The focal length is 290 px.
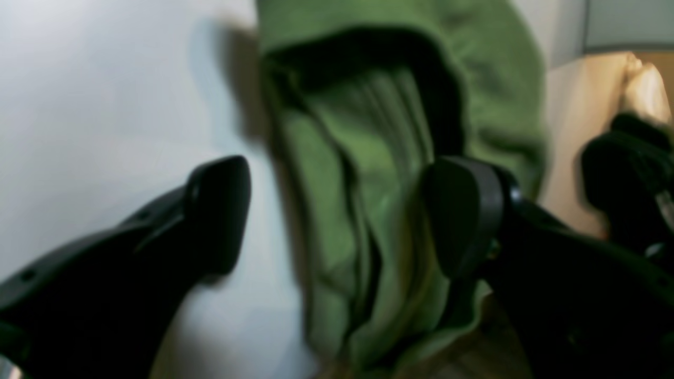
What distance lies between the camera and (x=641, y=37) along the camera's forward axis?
0.403m

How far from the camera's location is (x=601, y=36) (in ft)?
1.401

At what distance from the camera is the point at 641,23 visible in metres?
0.398

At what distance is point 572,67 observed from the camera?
0.413 m

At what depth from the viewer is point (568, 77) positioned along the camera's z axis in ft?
1.342

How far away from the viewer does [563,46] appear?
1.236ft

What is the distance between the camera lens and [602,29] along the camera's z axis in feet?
1.392
